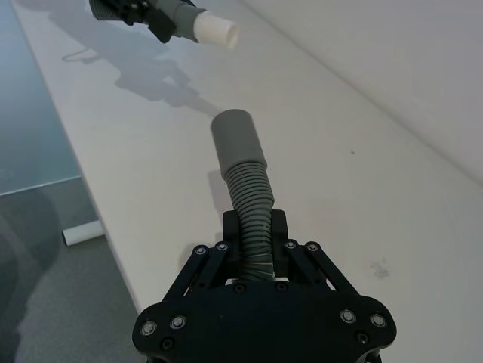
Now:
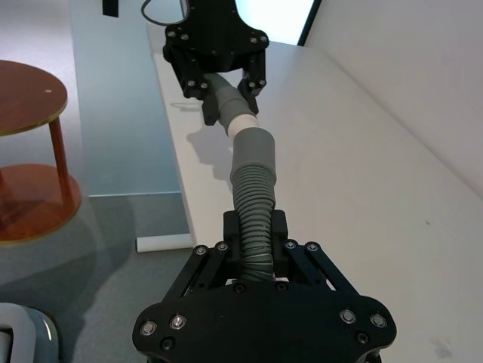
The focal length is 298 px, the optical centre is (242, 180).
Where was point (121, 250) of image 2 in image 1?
[46, 248]
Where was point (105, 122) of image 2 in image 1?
out of view
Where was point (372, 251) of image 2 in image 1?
[305, 191]
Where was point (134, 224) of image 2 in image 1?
[57, 216]
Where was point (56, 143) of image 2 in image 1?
out of view
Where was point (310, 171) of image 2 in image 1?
hidden
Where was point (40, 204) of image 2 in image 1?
out of view
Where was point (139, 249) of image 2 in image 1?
[69, 242]
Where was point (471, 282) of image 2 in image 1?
[396, 201]
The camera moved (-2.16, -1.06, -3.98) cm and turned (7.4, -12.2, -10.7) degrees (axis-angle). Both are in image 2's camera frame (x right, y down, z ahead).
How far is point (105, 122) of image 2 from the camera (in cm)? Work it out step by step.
Match in image 1: out of view, so can't triangulate
Depth by eye ~ 100.4 cm
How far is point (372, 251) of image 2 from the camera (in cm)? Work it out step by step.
Match in image 1: (305, 191)
Lens distortion: small
Without the rotation = (305, 191) rotated by (-7.4, 12.2, 10.7) degrees = (370, 251)
Disparity in x = 370 - 372 = -2 px, too small to triangulate
Depth by eye ~ 34.3 cm
